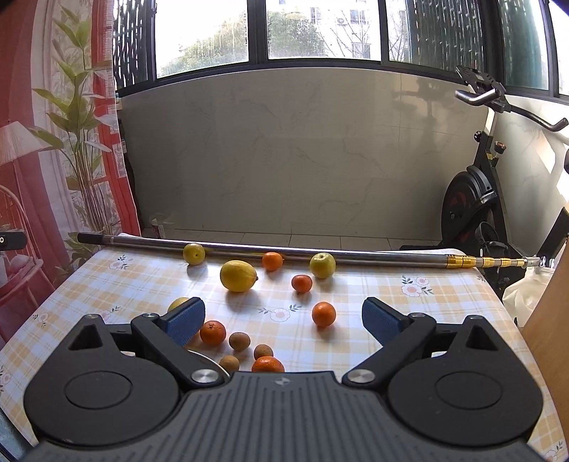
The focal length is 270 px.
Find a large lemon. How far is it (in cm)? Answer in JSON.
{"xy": [237, 275], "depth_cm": 43.2}
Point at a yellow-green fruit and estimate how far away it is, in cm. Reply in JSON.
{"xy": [194, 253], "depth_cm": 51.6}
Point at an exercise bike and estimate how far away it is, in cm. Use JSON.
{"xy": [473, 210], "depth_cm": 92.3}
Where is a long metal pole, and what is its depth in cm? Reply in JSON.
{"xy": [367, 256], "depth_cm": 50.2}
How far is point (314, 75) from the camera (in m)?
1.185
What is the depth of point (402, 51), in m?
1.161
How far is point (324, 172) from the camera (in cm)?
142.4
